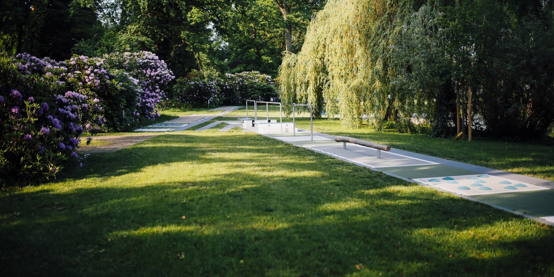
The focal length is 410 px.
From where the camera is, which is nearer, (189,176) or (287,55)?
(189,176)

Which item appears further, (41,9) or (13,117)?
(41,9)

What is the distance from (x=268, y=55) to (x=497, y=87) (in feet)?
124

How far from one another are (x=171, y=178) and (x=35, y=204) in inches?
76.7

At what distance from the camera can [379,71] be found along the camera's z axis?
13586mm

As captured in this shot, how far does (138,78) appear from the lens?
2052cm

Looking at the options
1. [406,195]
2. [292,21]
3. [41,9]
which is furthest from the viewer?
[292,21]

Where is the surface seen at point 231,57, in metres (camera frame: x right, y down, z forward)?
(-5.28, -9.38, 47.72)

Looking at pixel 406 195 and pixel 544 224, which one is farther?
pixel 406 195

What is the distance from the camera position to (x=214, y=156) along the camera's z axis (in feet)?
29.1

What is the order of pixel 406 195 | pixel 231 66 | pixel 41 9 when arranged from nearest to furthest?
1. pixel 406 195
2. pixel 41 9
3. pixel 231 66

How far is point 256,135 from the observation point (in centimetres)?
1366

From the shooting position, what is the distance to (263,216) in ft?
14.8

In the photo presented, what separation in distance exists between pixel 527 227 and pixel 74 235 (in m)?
4.47

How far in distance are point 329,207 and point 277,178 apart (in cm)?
183

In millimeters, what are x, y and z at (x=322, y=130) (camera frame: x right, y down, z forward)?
(1699, -315, 15352)

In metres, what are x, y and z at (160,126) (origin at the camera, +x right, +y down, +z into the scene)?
(-4.94, -0.51, 17.36)

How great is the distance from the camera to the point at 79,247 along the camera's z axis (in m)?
3.65

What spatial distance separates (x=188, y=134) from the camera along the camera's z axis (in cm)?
1380

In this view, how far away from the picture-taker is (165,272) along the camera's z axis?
3.16m

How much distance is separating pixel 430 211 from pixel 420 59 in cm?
819

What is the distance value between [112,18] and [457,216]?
30.4 metres

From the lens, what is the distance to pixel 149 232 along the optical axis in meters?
3.98
